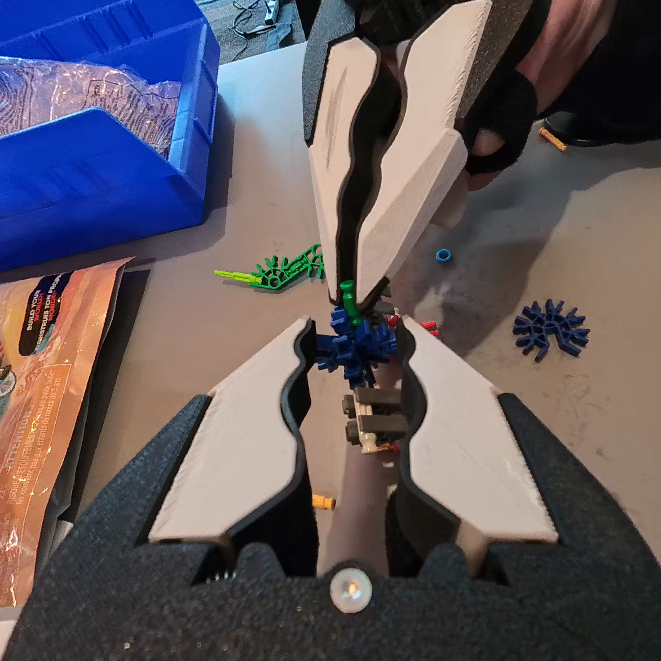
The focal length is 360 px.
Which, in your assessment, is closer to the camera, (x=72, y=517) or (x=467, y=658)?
(x=467, y=658)

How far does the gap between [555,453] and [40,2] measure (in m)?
0.506

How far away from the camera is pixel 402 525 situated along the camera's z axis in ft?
0.246

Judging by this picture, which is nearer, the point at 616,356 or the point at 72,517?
the point at 616,356

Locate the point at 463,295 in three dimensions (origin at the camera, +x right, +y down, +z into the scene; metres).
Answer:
(0.085, -0.021, 0.223)

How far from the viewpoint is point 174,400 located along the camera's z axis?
0.801ft

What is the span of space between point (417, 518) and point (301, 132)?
346mm

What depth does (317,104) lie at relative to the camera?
6.11 inches

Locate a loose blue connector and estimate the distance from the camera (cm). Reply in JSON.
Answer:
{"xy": [550, 329], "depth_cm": 19.2}

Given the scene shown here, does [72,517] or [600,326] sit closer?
[600,326]

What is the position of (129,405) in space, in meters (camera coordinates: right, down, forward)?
(-0.134, 0.053, 0.252)

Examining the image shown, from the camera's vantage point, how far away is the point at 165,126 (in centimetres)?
33.0

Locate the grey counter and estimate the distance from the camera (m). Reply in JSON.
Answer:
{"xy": [580, 418], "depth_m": 0.173}

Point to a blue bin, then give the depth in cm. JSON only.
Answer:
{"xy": [67, 189], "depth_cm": 27.3}

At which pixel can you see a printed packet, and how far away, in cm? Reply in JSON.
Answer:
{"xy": [7, 418], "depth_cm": 25.1}

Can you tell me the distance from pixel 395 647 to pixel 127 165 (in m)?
0.295

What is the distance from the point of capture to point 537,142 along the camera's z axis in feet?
0.870

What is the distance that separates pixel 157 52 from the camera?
378 mm

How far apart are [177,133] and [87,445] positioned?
22.9 cm

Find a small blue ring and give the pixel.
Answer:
(442, 256)

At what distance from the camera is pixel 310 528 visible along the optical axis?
0.601ft

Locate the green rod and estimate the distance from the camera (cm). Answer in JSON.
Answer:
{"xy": [350, 301], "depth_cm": 14.0}

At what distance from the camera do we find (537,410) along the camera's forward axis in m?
0.180
